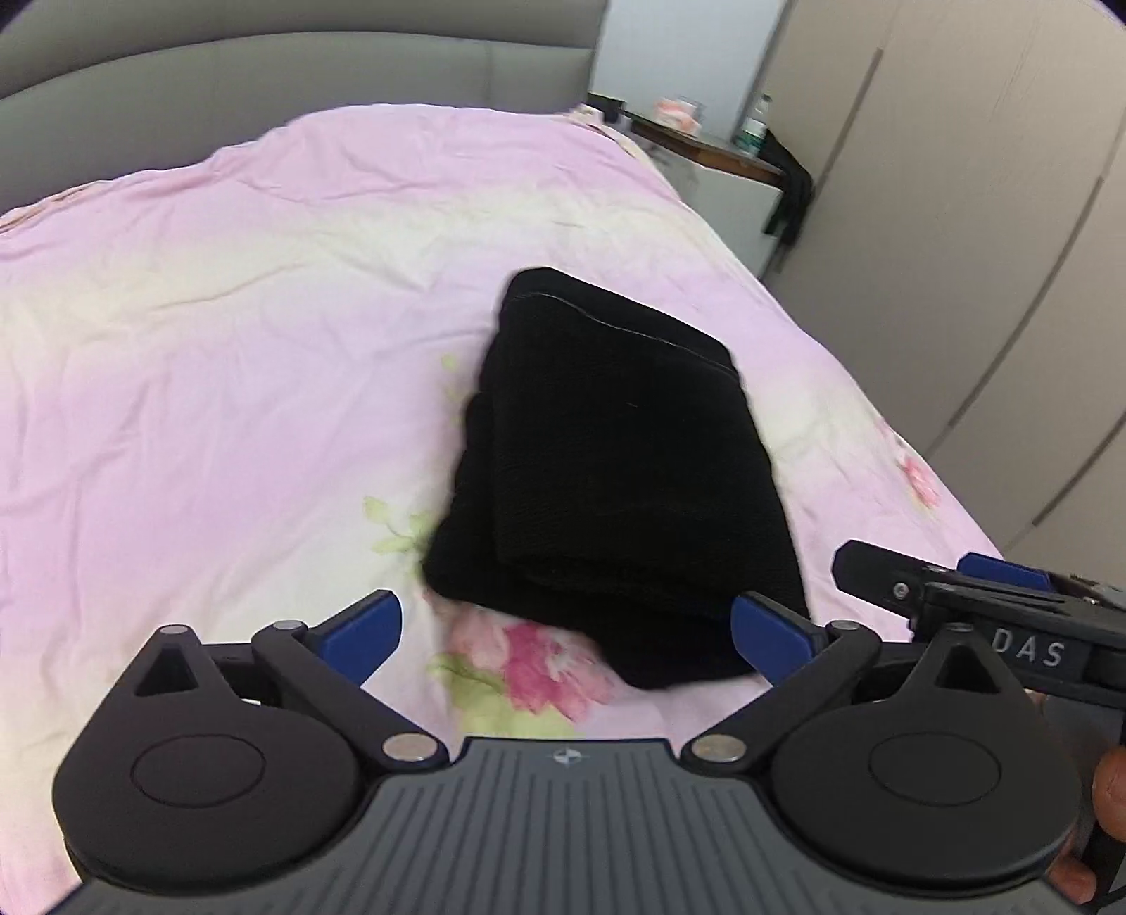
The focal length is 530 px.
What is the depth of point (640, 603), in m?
0.28
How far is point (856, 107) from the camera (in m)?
1.28
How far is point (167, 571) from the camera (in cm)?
25.7
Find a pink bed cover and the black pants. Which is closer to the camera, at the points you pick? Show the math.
Pink bed cover: at (212, 367), depth ≈ 38.3 cm
Black pants: at (620, 479), depth ≈ 28.6 cm
Compare the depths: 28.6 < 38.3
Closer to the camera: black pants
